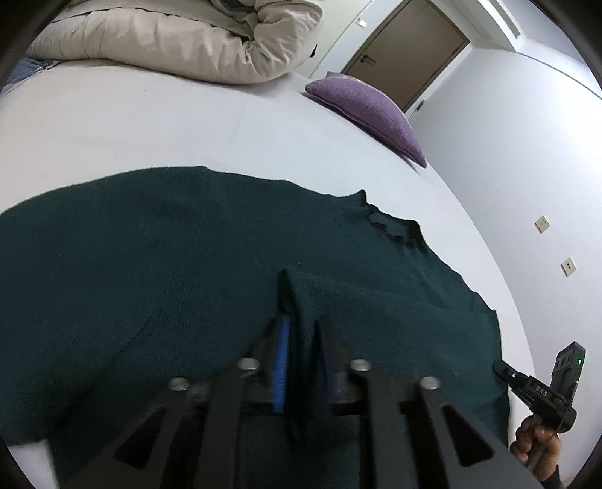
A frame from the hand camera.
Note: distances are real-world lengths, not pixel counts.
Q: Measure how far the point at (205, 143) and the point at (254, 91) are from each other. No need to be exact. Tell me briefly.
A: The distance is about 9 inches.
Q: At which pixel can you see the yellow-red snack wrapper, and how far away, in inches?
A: There isn't a yellow-red snack wrapper in this view.
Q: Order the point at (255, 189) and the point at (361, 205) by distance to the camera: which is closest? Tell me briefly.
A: the point at (255, 189)
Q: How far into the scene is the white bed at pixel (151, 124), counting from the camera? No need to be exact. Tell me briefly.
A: The depth is 6 inches.
